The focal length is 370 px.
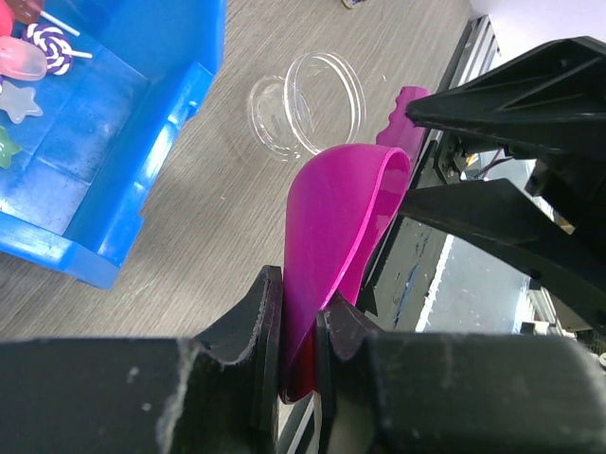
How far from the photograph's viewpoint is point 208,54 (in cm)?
21.1

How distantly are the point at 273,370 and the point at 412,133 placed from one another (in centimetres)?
14.4

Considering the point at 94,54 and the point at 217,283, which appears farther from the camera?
the point at 217,283

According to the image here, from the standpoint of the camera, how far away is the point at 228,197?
0.978 feet

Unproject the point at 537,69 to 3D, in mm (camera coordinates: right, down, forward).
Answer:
(110, -75, 174)

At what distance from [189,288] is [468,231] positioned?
0.630 ft

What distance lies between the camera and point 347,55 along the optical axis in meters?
0.41

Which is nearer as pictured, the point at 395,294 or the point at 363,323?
the point at 363,323

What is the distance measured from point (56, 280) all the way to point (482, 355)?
9.54 inches

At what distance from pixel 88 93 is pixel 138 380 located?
24.5cm

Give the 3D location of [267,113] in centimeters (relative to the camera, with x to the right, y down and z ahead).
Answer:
(-3.2, -10.1, 32.7)

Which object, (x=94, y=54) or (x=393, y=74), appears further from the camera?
(x=393, y=74)

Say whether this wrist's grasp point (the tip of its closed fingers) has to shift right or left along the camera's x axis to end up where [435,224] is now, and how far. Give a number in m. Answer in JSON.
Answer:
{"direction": "right", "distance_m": 0.074}

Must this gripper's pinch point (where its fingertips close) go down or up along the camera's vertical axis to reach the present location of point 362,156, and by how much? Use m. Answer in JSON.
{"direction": "up", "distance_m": 0.044}

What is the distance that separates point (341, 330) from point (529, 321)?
3.106 feet

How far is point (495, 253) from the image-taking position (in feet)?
0.63

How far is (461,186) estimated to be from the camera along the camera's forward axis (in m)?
0.21

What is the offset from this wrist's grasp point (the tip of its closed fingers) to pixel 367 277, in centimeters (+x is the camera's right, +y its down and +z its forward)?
(7.9, 4.0, 29.3)

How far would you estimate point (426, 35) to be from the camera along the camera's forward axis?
1.778 ft

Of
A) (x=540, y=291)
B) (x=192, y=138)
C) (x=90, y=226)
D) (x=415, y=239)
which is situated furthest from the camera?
(x=540, y=291)

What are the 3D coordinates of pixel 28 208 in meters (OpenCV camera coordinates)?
(-0.152, -0.011, 0.203)

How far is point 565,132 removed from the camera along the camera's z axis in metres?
0.14

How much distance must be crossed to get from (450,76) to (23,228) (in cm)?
64.2

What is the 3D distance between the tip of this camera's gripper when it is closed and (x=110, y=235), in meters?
0.10

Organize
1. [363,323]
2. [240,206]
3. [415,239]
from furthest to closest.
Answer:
[415,239] → [240,206] → [363,323]

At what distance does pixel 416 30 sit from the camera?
1.711 ft

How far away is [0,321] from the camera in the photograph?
196 mm
